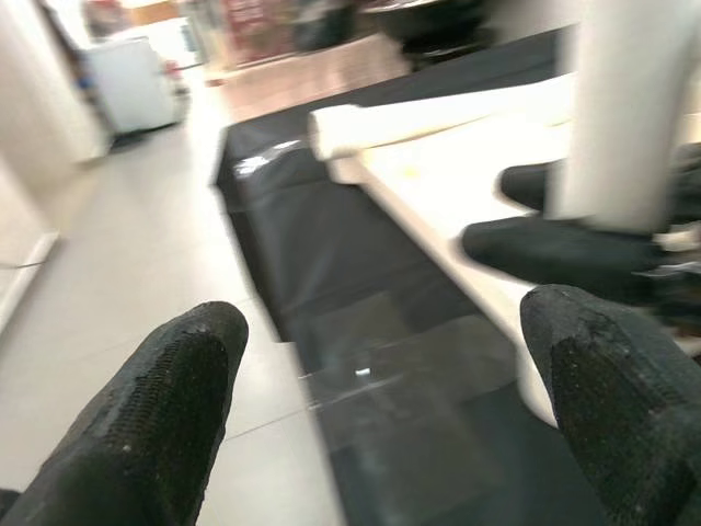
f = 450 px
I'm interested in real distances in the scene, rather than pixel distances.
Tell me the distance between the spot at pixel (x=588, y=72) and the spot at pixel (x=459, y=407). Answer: The distance is about 0.178m.
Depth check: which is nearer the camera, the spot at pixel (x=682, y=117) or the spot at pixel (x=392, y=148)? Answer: Looks like the spot at pixel (x=682, y=117).
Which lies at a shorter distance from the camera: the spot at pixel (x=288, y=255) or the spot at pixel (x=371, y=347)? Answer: That would be the spot at pixel (x=371, y=347).
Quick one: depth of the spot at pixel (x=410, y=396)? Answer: Close to 0.258m.
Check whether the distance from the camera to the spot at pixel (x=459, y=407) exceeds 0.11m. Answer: yep
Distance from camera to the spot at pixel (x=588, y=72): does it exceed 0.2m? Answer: nope
